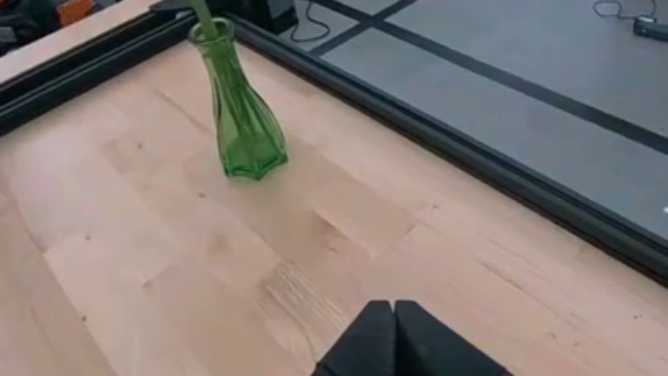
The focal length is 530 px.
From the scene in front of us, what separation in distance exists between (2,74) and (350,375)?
0.744 m

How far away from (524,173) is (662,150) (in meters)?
1.578

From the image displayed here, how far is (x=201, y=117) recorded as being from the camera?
0.549 meters

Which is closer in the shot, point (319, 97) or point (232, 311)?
point (232, 311)

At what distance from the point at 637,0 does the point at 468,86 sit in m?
0.935

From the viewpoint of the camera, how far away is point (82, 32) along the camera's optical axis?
0.722 m

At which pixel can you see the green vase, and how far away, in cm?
(242, 110), 43.7 cm

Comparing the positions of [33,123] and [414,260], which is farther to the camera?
[33,123]

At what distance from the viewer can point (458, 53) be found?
2254 mm

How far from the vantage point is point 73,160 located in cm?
53.0

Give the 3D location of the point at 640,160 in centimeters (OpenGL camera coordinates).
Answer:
(97.8, 8.8, -167.4)

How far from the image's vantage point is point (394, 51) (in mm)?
2340

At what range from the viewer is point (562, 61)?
2104 millimetres

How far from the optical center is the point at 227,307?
0.377 meters

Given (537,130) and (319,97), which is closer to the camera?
(319,97)

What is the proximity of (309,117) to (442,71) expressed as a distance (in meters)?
1.762

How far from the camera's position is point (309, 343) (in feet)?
1.136

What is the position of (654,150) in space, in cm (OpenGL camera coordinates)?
(103.1, 12.0, -169.3)
